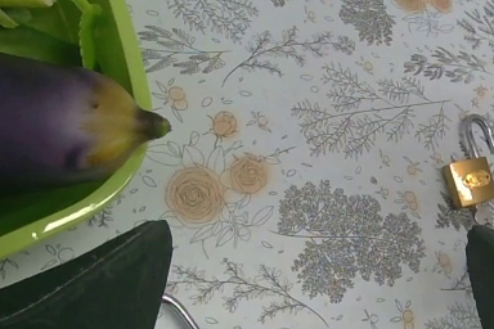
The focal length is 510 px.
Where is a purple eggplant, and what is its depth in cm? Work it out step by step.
Position in the image: (7, 118)
Opposite edges: (27, 186), (48, 64)
Apparent span = sqrt((48 - 27)^2 + (186 - 64)^2) = 124 px
Physical span ≈ 5.2 cm
Distance from the camera = focal length * physical span / apparent span = 510 * 5.2 / 124 = 21.4 cm
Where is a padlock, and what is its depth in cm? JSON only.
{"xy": [470, 181], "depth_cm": 43.7}
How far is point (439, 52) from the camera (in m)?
0.481
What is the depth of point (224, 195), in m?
0.344
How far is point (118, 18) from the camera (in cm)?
25.6
